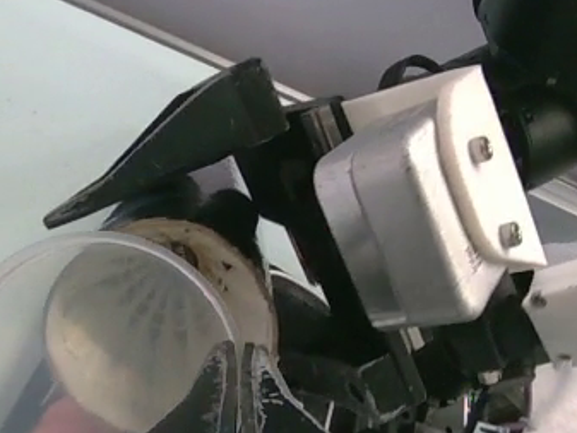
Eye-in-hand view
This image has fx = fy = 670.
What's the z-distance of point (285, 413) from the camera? Approximately 10.1 cm.
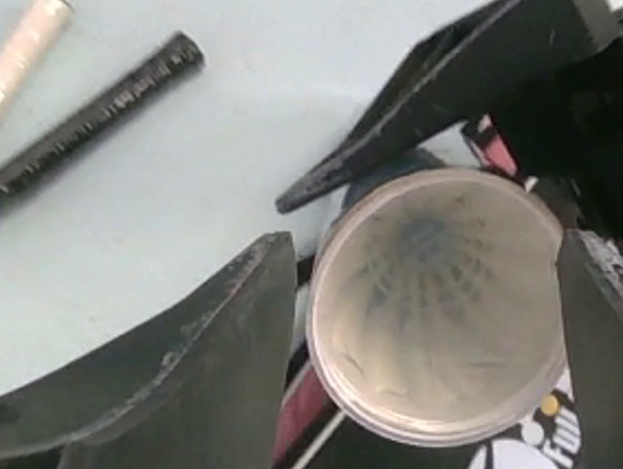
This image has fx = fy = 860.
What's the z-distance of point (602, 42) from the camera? Approximately 19.7 cm.
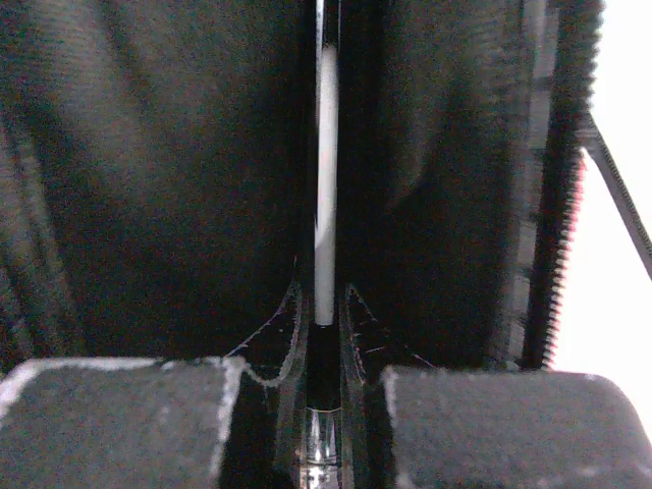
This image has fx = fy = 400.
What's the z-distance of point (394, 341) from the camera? Approximately 9.1 cm.
